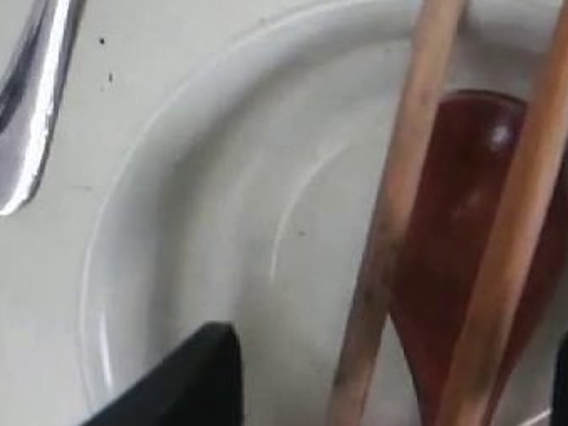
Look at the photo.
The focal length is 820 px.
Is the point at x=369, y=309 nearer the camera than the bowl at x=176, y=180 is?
Yes

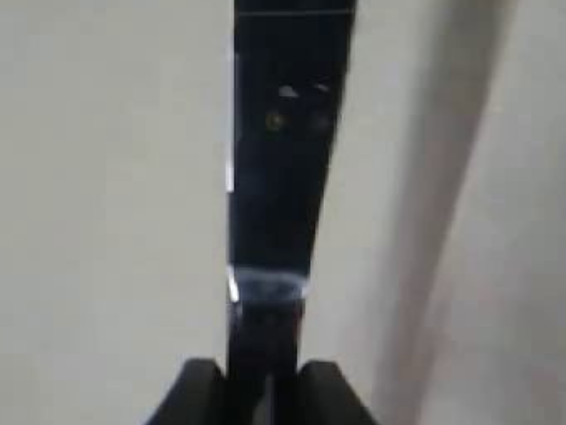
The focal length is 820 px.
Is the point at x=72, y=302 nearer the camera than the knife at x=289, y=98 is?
No

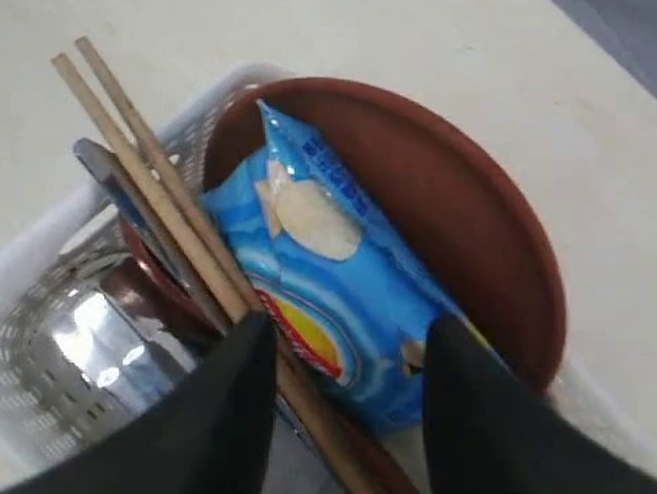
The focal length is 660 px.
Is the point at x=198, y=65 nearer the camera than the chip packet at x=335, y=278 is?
No

